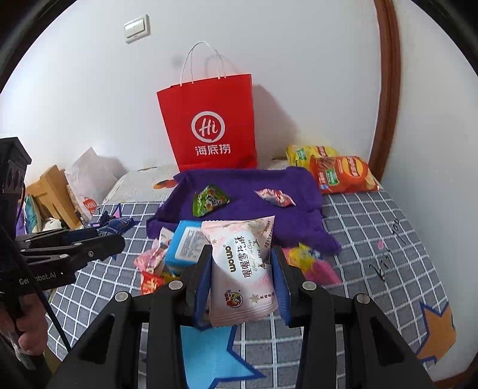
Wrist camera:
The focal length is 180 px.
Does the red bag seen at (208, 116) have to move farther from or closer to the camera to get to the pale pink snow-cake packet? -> closer
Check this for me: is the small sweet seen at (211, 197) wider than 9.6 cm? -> No
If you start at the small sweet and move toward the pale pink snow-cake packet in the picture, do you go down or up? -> down
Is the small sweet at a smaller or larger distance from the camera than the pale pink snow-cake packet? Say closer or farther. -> farther
